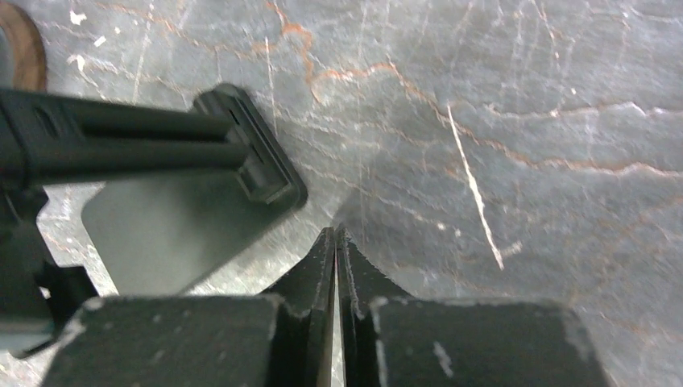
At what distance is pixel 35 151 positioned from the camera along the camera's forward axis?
7.8 centimetres

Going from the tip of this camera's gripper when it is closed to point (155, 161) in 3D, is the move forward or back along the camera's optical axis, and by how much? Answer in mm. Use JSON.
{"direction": "back", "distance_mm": 44}

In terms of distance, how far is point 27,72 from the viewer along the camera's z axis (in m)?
0.198

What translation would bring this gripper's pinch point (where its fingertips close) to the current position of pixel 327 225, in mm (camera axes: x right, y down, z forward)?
(-4, -3, 7)

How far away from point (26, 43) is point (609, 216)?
302 mm

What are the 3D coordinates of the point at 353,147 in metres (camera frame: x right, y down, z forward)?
(0.006, -0.020, 0.152)

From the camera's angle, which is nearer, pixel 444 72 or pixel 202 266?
pixel 444 72

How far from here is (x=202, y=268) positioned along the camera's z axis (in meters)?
0.170

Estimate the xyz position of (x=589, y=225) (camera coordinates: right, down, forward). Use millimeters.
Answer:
(93, 11, 128)

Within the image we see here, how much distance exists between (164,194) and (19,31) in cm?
13.6

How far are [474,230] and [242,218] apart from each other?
0.101 m

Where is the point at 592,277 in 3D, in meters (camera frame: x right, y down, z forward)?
(0.094, 0.031, 0.128)

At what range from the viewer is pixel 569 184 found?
0.426 ft

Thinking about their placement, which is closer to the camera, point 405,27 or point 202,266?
point 405,27

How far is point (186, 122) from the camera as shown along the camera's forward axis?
0.406 feet

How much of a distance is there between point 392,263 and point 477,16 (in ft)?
0.347

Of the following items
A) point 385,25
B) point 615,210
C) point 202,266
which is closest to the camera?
point 615,210

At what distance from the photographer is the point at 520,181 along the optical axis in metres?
0.134

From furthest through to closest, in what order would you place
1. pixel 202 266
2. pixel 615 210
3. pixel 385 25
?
pixel 202 266 > pixel 385 25 > pixel 615 210

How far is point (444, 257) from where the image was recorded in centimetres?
14.2

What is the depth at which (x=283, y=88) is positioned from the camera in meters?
0.161

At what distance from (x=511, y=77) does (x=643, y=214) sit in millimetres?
68

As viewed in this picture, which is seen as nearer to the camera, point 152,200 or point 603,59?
point 603,59

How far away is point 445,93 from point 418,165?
3.1 centimetres

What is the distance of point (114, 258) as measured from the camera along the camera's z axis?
18.5 centimetres

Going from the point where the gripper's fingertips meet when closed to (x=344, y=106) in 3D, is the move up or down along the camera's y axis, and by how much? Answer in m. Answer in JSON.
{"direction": "up", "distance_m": 0.055}

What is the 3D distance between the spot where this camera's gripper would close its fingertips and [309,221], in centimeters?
1.6
